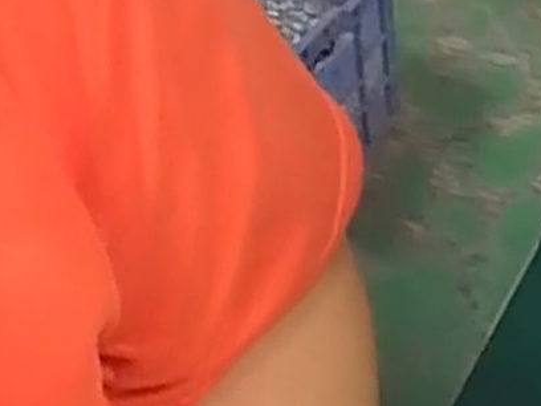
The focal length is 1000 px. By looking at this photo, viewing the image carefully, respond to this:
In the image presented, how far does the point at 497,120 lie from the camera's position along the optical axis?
162.2 cm

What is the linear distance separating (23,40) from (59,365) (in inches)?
2.35

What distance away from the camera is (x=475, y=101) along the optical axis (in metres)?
1.690

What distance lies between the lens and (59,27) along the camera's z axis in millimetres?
172

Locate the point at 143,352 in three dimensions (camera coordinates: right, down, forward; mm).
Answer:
(-29, 35, 242)

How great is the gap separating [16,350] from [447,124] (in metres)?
1.535

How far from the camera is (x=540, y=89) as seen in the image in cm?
164.2

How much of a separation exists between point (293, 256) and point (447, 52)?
5.309ft

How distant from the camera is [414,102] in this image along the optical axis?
1.748m

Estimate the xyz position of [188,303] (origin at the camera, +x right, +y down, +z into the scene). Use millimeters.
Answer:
(-18, 23, 235)

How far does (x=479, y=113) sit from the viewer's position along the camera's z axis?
1652 millimetres

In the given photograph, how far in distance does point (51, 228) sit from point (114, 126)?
0.023 metres

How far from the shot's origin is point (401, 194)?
4.923ft

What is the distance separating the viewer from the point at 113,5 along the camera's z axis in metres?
0.179

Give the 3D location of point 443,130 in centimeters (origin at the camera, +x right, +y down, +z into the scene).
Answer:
(29.0, -12.1, 165.5)

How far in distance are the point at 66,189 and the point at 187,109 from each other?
3.8 cm

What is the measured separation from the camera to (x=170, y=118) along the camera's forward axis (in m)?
0.203
